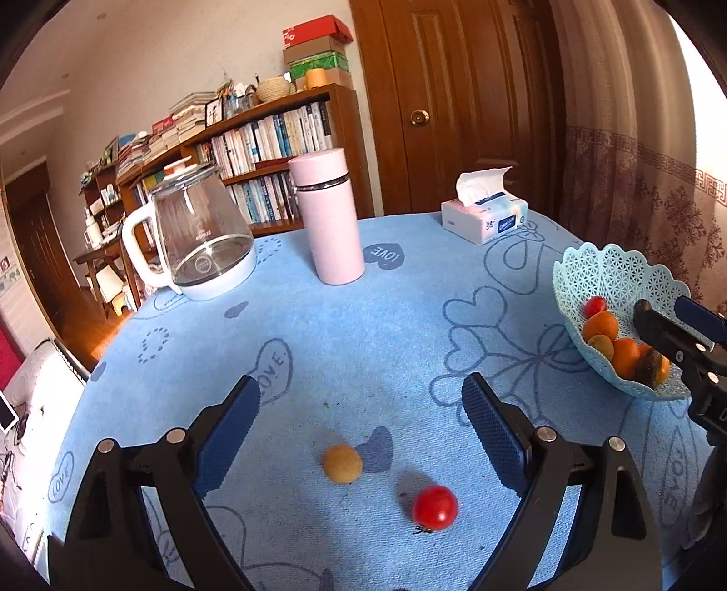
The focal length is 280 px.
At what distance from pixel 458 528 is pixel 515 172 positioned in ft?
3.973

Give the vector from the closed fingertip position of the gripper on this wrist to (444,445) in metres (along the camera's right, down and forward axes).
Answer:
(0.058, 0.067, 0.040)

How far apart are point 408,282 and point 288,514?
0.272 metres

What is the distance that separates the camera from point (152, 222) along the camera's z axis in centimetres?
31.7

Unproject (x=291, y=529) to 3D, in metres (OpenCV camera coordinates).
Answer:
(-0.045, 0.149, 0.131)

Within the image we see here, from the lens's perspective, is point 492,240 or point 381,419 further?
point 492,240

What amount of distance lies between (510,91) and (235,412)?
4.139 ft

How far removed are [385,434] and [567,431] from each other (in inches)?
5.56

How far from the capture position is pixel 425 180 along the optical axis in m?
1.084

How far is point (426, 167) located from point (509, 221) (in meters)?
0.789

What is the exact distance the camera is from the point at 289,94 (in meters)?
0.841

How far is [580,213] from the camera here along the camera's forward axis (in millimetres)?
696

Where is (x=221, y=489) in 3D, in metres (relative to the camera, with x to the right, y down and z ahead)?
(-0.104, 0.142, 0.154)

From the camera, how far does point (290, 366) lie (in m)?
0.251

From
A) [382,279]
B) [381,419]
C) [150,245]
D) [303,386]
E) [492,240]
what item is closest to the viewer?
[381,419]

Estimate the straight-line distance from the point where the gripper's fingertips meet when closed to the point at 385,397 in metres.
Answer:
0.094

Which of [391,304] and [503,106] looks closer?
[391,304]

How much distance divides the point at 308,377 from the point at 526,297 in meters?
0.245

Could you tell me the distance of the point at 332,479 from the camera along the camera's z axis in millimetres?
152

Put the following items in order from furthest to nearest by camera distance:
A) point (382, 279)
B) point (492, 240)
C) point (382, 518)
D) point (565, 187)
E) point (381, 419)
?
point (565, 187) → point (492, 240) → point (382, 279) → point (381, 419) → point (382, 518)

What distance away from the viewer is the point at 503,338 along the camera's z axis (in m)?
0.236

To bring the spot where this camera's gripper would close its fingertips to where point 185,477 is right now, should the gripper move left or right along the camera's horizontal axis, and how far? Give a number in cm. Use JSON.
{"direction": "left", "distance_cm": 4.5}

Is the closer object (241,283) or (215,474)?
(215,474)

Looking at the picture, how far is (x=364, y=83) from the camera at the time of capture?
2.956 ft

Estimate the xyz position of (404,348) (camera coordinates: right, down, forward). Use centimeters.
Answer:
(4.0, 4.4, 25.1)

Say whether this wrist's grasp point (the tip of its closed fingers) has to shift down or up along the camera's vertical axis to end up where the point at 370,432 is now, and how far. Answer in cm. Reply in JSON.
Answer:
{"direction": "down", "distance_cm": 6.3}

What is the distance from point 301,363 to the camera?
252mm
